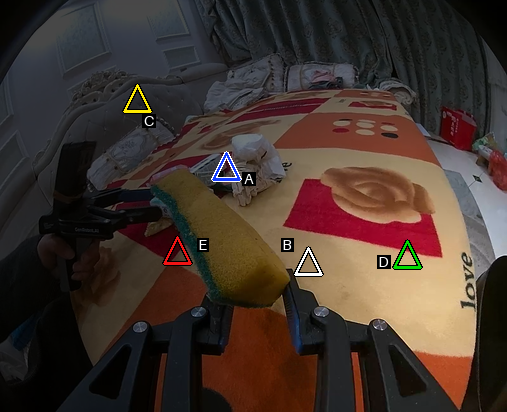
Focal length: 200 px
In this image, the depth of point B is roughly 15.7 cm.
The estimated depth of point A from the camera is 34.0 cm.
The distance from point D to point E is 23.4 cm.
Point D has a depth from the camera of 12.8 cm.
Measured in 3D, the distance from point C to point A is 132.5 cm.
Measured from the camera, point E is 21.4 cm away.
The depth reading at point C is 100.9 cm.
